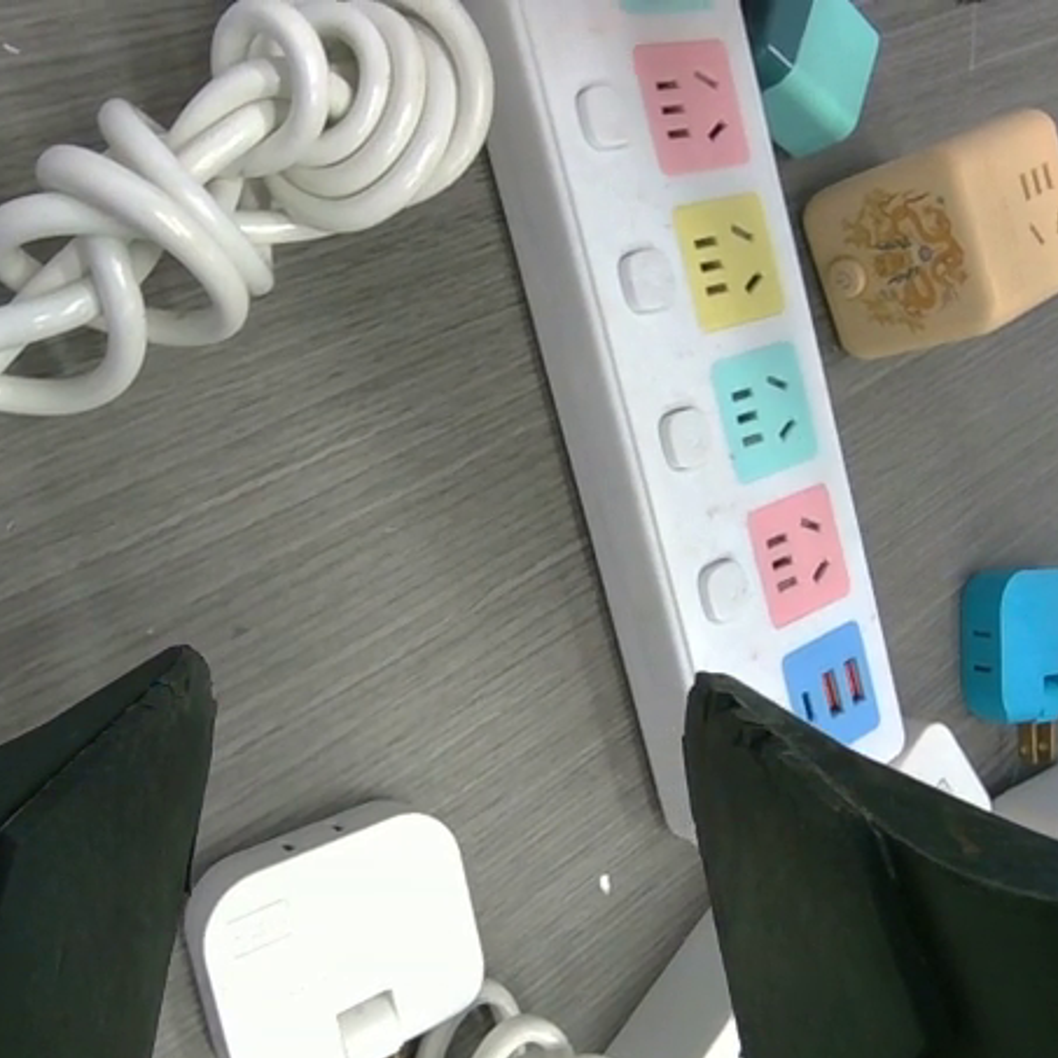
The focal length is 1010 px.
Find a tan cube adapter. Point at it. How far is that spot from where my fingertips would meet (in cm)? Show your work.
Where the fingertips would meet: pixel (445, 687), depth ≈ 14.9 cm
Tan cube adapter: pixel (944, 234), depth ≈ 29.1 cm
Forward = object depth - fingertip depth = 29.1 - 14.9 = 14.2 cm
Right of the fingertips ≈ 14.2 cm
Down from the fingertips ≈ -11.3 cm
Straight-line distance = √(forward² + right² + down²) = √(14.2² + 14.2² + (-11.3)²) = 23.0 cm
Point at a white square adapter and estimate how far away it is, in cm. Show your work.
Pixel: (332, 935)
Edge pixels: (204, 1002), (468, 894)
Size in the image = √((468 - 204)² + (1002 - 894)²) = 285 px
Physical size ≈ 6.5 cm
Depth = focal length · physical size / size in the image = 1010 · 6.5 / 285 = 23.0 cm
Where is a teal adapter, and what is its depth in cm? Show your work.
Pixel: (1033, 666)
Edge pixels: (1029, 571), (1034, 723)
Size in the image = √((1034 - 1029)² + (723 - 571)²) = 152 px
Physical size ≈ 5.6 cm
Depth = focal length · physical size / size in the image = 1010 · 5.6 / 152 = 37.2 cm
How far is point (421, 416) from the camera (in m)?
0.26
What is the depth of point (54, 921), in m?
0.09
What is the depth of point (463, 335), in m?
0.27
